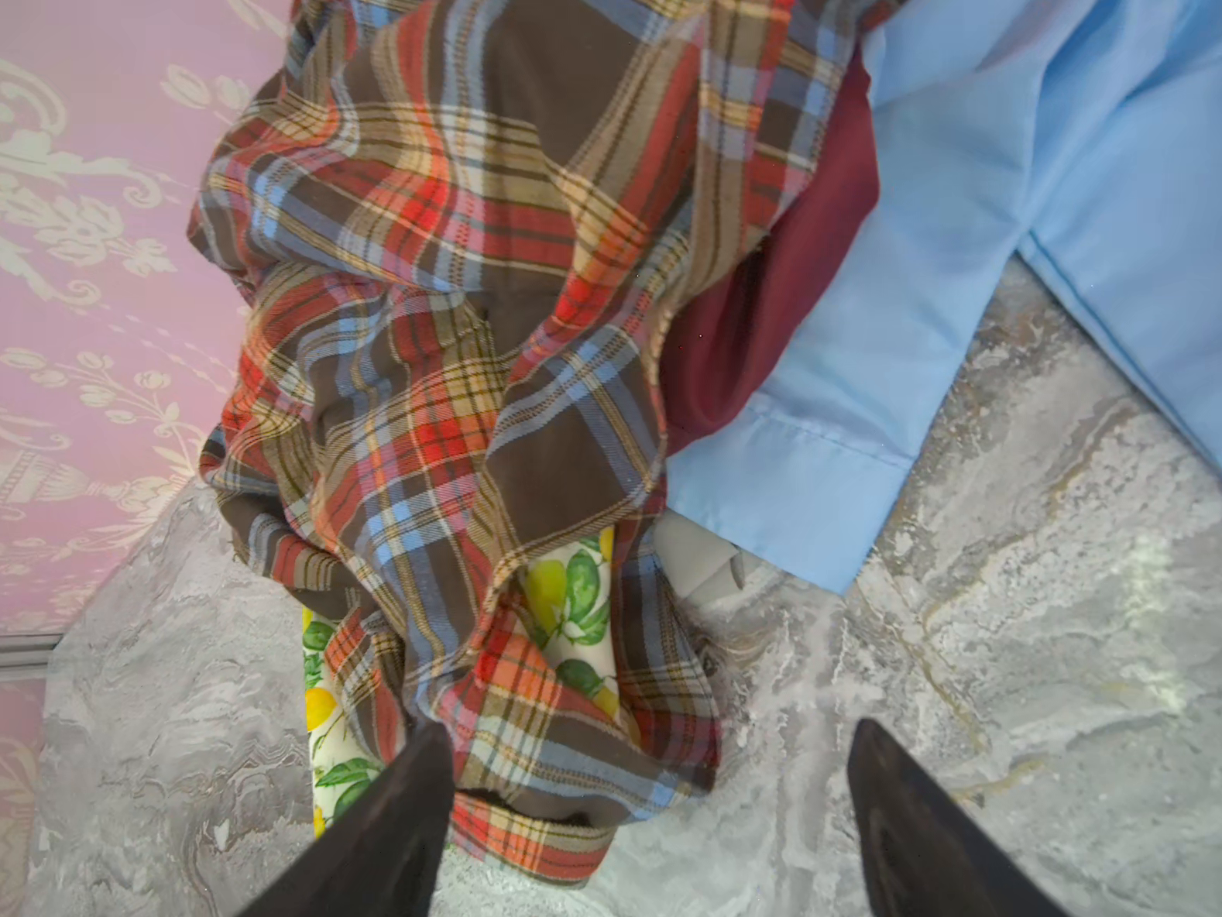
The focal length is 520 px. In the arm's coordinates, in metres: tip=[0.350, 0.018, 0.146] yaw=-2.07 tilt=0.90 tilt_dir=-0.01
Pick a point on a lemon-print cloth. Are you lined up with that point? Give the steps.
Lemon-print cloth: pixel (566, 578)
Where the gripper would land if lowered straight down: (815, 681)
Error right in the image ~ -0.072 m
Error up in the image ~ 0.036 m
Image right, in the arm's axes = (cos(yaw), sin(yaw)) = (cos(-2.07), sin(-2.07)) = (-0.479, -0.878)
Image up, in the arm's axes = (-sin(yaw), cos(yaw)) = (0.878, -0.479)
Move = error right * image right + error up * image up = -0.072 * (-0.479, -0.878) + 0.036 * (0.878, -0.479) = (0.066, 0.046) m
Target = tip + move = (0.350, 0.018) + (0.066, 0.046) = (0.416, 0.064) m
Length of the move = sqrt(0.066**2 + 0.046**2) = 0.080 m
Lined up (within 0.02 m)? 0.080 >= 0.02, so no
